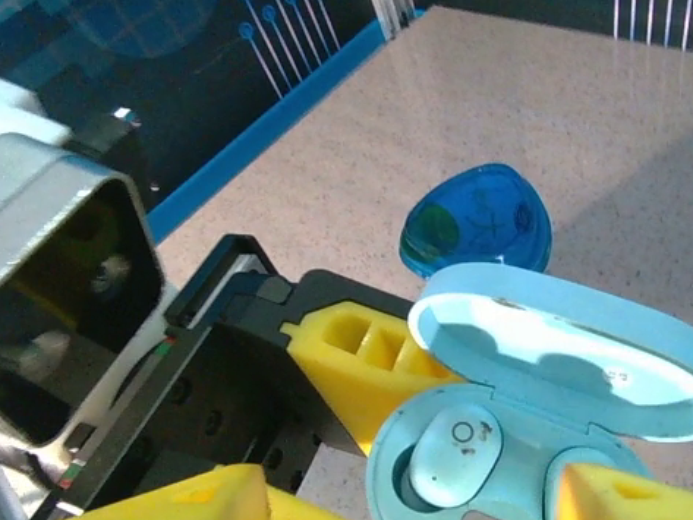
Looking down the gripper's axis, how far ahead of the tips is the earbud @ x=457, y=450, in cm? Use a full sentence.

Along the gripper's pointing direction, the earbud @ x=457, y=450 lies ahead of the fingertips by 1.7 centimetres.

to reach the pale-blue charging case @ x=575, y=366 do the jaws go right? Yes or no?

Yes.

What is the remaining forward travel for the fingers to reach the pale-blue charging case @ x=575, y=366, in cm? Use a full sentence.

Along the tool axis, the pale-blue charging case @ x=575, y=366 sits beyond the tool tip by 3.0 centimetres.

